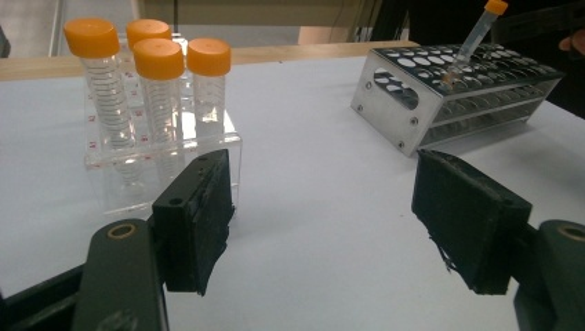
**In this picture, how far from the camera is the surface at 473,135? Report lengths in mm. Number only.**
367

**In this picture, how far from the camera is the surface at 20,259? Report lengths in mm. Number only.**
173

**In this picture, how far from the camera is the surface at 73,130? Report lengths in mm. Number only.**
258

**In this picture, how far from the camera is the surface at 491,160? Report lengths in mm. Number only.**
334

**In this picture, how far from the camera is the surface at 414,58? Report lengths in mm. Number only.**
318

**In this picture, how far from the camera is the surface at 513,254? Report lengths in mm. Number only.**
69

